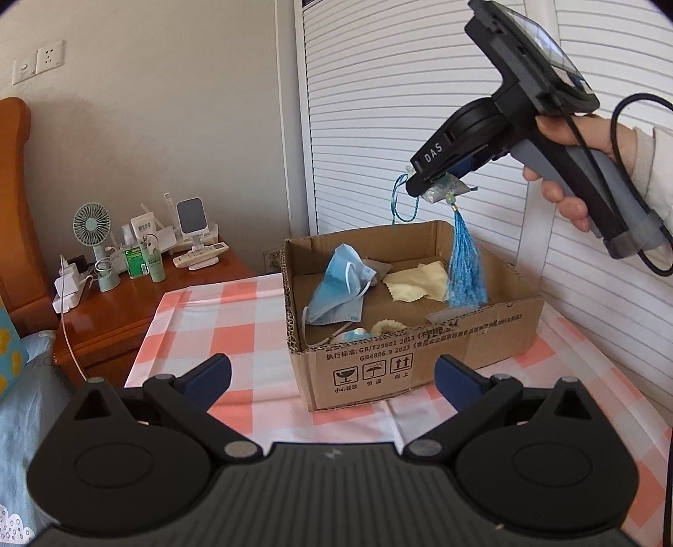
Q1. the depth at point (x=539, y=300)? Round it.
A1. 10 inches

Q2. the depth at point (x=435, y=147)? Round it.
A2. 8 inches

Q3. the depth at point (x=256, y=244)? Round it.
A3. 42 inches

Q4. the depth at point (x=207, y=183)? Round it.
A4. 35 inches

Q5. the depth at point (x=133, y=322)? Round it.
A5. 20 inches

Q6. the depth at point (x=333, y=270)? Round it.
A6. 15 inches

